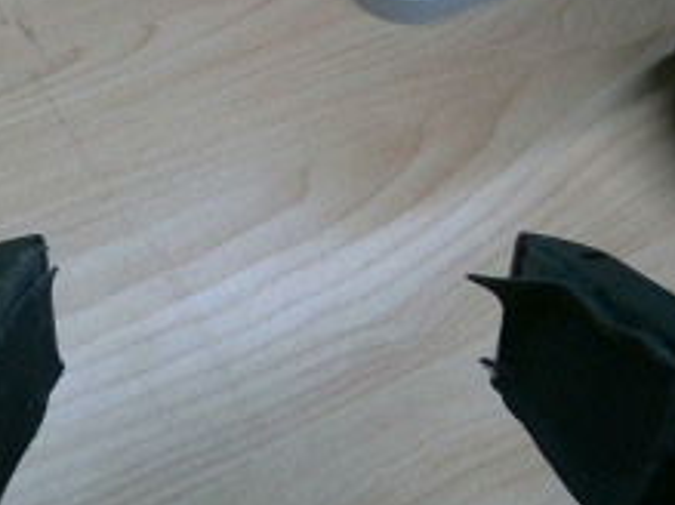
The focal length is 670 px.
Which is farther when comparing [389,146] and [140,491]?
[389,146]

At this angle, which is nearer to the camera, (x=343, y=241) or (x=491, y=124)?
(x=343, y=241)

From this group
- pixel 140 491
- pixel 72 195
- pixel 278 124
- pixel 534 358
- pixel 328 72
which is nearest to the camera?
pixel 534 358

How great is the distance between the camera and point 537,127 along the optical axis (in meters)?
0.28

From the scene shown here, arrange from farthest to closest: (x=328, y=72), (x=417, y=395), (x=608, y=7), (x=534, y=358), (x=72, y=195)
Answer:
1. (x=608, y=7)
2. (x=328, y=72)
3. (x=72, y=195)
4. (x=417, y=395)
5. (x=534, y=358)

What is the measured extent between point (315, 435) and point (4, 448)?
116 millimetres

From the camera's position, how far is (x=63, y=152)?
23.1 cm

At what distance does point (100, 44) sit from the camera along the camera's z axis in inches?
10.52

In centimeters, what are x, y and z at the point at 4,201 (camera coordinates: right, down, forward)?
(-11.3, -1.8, 21.5)

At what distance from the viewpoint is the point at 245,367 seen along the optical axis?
19.5 centimetres

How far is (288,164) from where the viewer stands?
24.5cm

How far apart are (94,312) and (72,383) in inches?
0.96

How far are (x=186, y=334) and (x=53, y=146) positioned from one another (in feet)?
0.30

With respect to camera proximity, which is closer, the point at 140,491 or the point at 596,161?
the point at 140,491

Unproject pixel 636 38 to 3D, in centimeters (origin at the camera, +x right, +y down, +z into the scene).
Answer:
(12.8, -9.2, 32.0)

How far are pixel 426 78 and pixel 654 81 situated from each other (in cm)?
9.6

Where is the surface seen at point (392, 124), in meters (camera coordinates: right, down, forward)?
(0.020, -0.048, 0.265)

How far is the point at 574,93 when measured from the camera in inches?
11.45

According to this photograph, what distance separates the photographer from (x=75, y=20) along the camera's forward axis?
274mm

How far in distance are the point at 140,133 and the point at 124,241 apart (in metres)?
0.05

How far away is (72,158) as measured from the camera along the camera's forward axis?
9.06 inches

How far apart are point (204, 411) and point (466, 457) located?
0.07 metres

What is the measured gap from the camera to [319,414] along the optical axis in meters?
0.19
